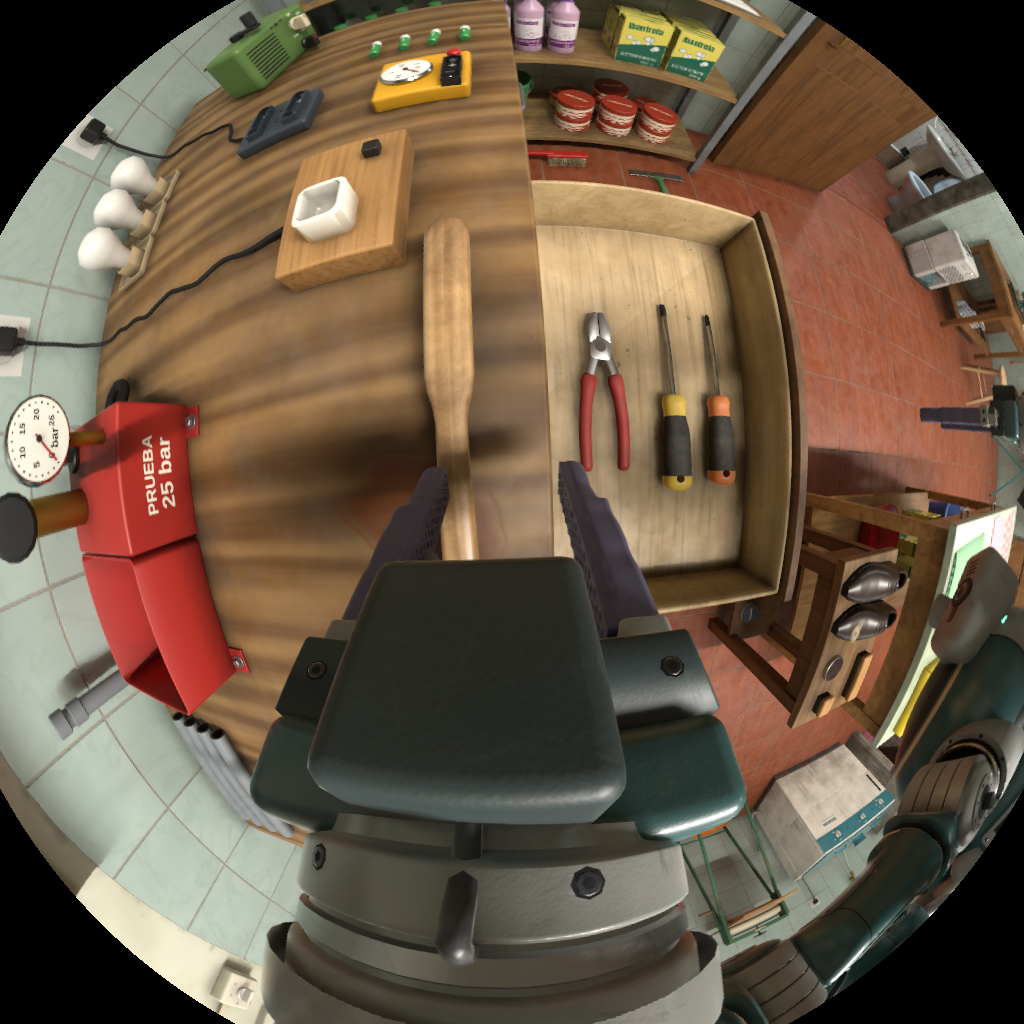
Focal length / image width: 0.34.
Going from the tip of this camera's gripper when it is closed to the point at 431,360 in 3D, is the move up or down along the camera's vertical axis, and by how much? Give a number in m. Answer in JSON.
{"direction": "up", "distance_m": 0.075}

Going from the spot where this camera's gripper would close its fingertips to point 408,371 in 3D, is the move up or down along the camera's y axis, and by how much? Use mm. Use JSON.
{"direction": "up", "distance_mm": 84}

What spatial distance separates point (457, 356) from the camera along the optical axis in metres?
0.192

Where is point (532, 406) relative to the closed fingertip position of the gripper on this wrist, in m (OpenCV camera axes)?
(0.018, -0.056, 0.064)

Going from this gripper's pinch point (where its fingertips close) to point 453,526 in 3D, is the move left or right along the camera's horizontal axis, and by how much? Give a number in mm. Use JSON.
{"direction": "left", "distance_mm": 31}

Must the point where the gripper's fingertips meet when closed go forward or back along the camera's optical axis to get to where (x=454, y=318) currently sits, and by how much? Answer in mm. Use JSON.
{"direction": "forward", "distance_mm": 20}

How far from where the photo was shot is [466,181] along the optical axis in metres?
0.196

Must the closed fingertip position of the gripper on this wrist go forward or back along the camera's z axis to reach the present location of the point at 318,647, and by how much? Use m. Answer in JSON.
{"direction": "back", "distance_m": 0.107}

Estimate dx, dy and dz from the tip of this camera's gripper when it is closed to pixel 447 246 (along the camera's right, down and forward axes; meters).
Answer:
(-0.037, -0.155, 0.010)

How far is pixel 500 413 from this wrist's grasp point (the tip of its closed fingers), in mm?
83

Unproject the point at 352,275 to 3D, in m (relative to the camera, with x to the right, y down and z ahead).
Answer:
(-0.123, -0.183, 0.209)

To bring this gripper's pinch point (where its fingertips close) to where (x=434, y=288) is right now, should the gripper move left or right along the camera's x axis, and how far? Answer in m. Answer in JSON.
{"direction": "left", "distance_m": 0.044}

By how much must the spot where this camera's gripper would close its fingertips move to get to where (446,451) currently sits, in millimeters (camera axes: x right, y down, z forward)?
(-34, -20, 34)

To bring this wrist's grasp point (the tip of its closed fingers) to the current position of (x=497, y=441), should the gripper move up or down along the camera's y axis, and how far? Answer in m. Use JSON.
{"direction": "up", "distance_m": 0.033}

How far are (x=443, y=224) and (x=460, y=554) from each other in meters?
0.220

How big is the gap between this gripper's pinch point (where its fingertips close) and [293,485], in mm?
186

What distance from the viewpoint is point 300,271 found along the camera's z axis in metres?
0.182

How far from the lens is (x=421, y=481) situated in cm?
15.0

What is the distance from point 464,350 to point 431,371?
0.023 metres

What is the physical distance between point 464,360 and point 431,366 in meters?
0.020
